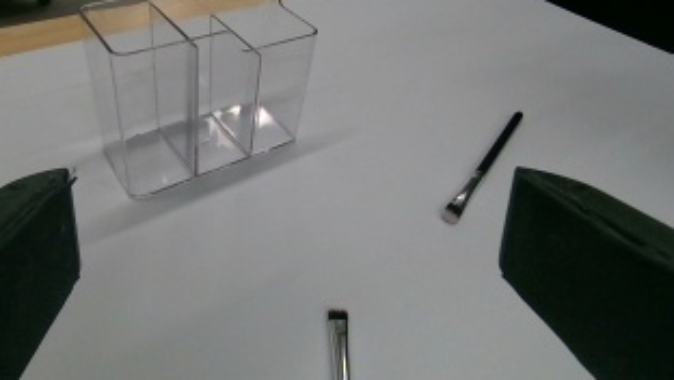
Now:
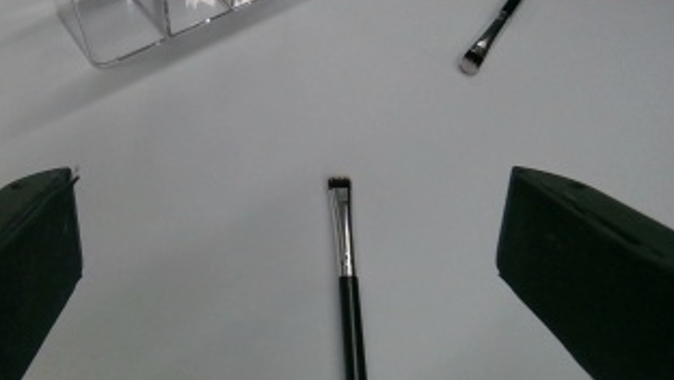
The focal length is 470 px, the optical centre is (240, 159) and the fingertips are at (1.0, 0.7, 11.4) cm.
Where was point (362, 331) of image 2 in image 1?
out of view
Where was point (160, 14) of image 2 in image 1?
[190, 155]
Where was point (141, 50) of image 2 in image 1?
[171, 186]
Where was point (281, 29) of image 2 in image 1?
[291, 174]
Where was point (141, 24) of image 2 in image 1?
[173, 164]
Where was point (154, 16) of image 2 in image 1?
[184, 157]
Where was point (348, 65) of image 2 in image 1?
[347, 210]
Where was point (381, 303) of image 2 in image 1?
out of view
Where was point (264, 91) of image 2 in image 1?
[275, 229]
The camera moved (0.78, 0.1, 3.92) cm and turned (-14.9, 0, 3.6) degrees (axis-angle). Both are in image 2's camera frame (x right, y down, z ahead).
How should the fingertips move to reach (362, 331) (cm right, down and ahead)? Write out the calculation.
Same point in image 1: out of view, so can't triangulate
Depth by eye ≈ 17.5 cm
Right of the camera = (x − centre x) × depth ÷ focal length = (362 − 240) × 17.5 ÷ 470 = 4.5 cm
Down from the camera = (y − centre y) × depth ÷ focal length = (331 − 159) × 17.5 ÷ 470 = 6.4 cm
Offset = (right, down, depth) − fingertips = (4.5, 6.4, 17.5) − (1.0, 0.7, 11.4) = (3.5, 5.7, 6.1) cm
Would closing now pinch that exact spot? no
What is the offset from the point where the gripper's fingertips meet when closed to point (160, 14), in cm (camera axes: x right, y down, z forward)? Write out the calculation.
Same point in image 1: (190, 155)
Lens distortion: small
Corrected for the turn = (190, 155) rotated by (14.9, 0, -3.6) degrees = (184, 33)
Disparity in x = 184 − 160 = 24 px
Pixels from centre = 184 − 240 = -56 px
Depth = (focal length × move right − pixels from centre × move ahead) ÷ disparity = (470 × 0.78 − (-56) × 3.92) ÷ 24 = (366.6 − (-219.52)) ÷ 24 = 586.12 ÷ 24 = 24.4 cm
Right of the camera = (x − centre x) × depth ÷ focal length = (160 − 240) × 24.4 ÷ 470 = -4.2 cm
Down from the camera = (y − centre y) × depth ÷ focal length = (14 − 159) × 24.4 ÷ 470 = -7.5 cm
Offset = (right, down, depth) − fingertips = (-4.2, -7.5, 24.4) − (1.0, 0.7, 11.4) = (-5.2, -8.2, 13.0) cm
Would closing now pinch that exact spot? no
